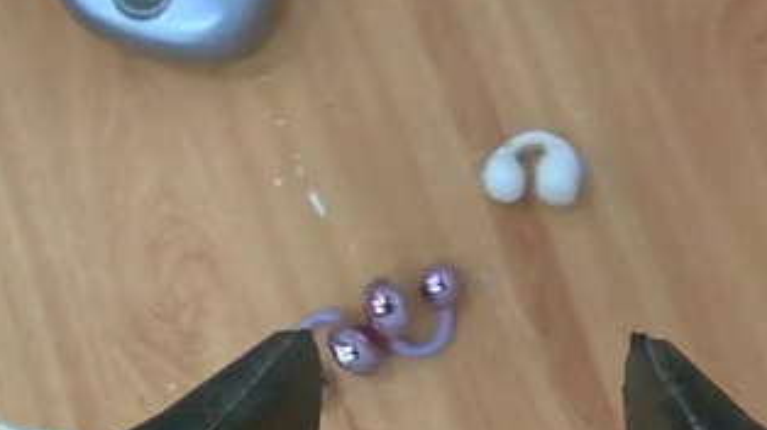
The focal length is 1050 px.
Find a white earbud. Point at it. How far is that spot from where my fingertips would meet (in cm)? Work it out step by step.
Where the fingertips would meet: pixel (462, 365), depth ≈ 14.9 cm
White earbud: pixel (504, 182), depth ≈ 31.0 cm
Forward = object depth - fingertip depth = 31.0 - 14.9 = 16.1 cm
Right of the fingertips ≈ 0.6 cm
Down from the fingertips ≈ -3.4 cm
Straight-line distance = √(forward² + right² + down²) = √(16.1² + 0.6² + (-3.4)²) = 16.5 cm
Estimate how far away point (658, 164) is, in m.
0.317
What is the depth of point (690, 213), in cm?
31.6
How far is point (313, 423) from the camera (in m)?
0.147
